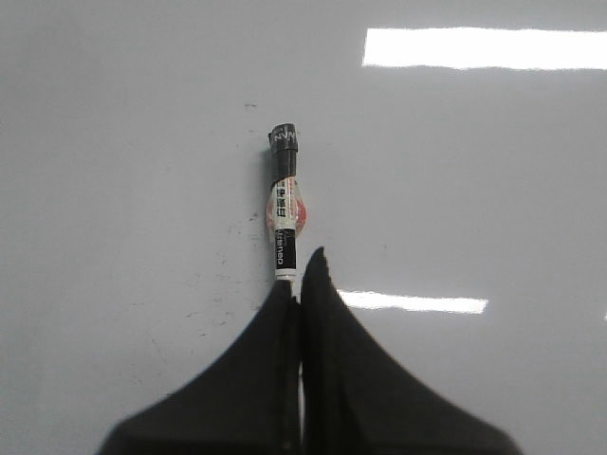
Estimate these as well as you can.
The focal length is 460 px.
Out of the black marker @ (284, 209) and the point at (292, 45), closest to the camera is the black marker @ (284, 209).
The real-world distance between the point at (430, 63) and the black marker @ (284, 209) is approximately 185 millimeters.
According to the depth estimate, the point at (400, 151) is 367 millimeters from the camera.
